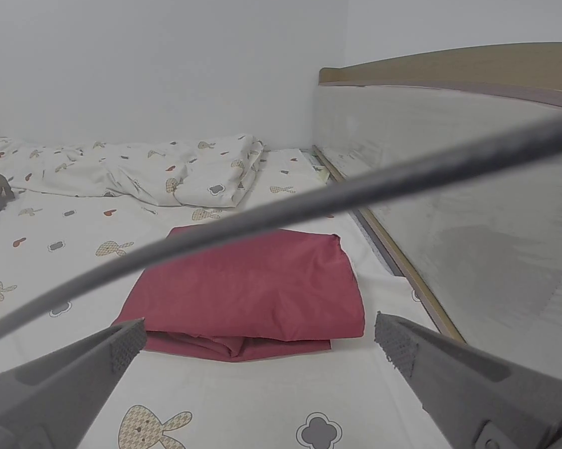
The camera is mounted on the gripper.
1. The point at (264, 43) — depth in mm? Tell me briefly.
It's 1063 mm away.
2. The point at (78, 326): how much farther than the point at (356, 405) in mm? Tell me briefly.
Something like 58 mm.
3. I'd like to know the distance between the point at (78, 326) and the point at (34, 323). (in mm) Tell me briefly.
85 mm
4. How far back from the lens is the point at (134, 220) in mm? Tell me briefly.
631 mm, roughly.
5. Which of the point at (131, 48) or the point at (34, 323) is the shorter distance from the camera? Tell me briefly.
Going with the point at (34, 323).
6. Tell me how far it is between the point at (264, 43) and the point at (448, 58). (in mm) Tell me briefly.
That's roughly 938 mm.
